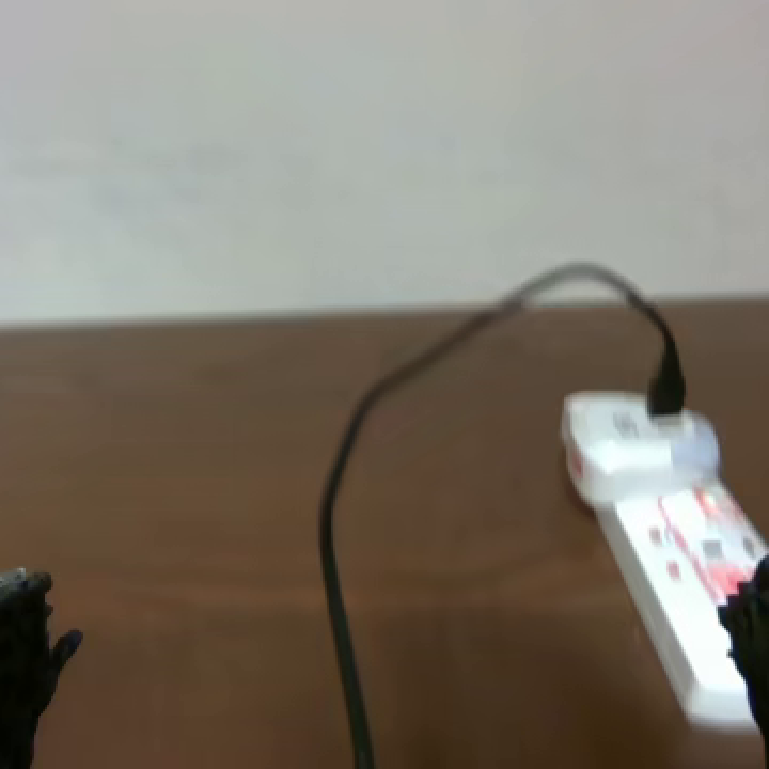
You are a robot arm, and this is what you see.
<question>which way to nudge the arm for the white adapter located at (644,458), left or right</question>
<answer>Looks like right.</answer>
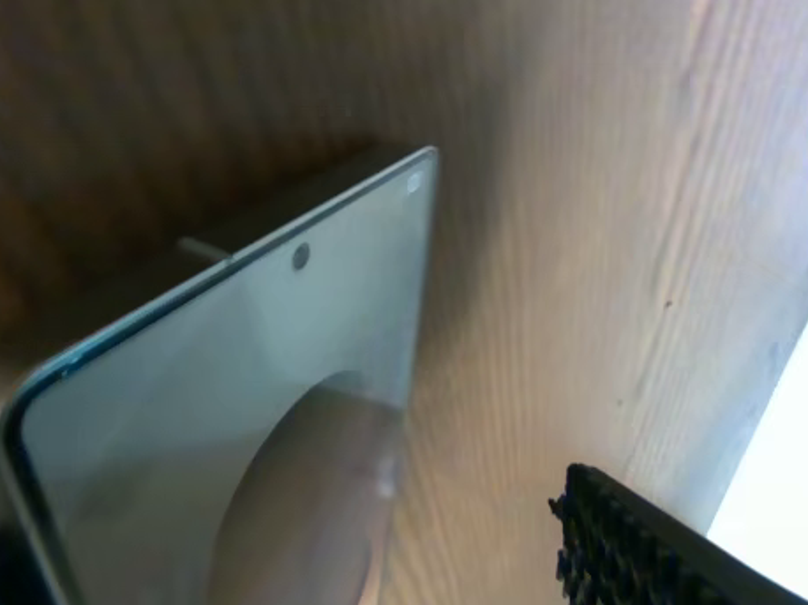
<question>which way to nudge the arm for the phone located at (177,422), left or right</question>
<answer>Looks like left.</answer>
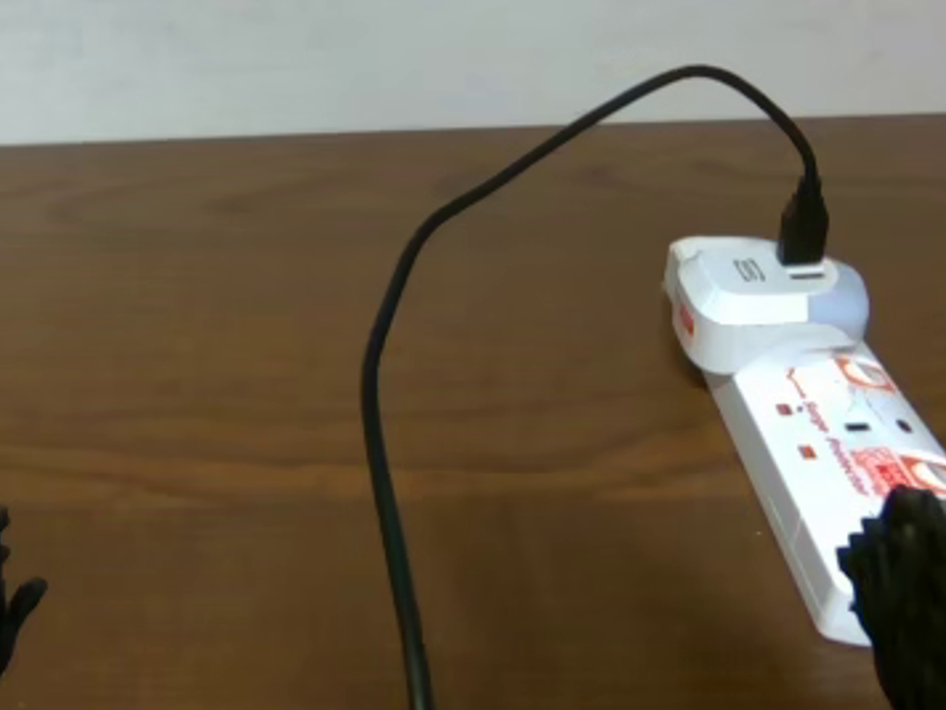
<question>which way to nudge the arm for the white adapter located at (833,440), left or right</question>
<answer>Looks like right.</answer>
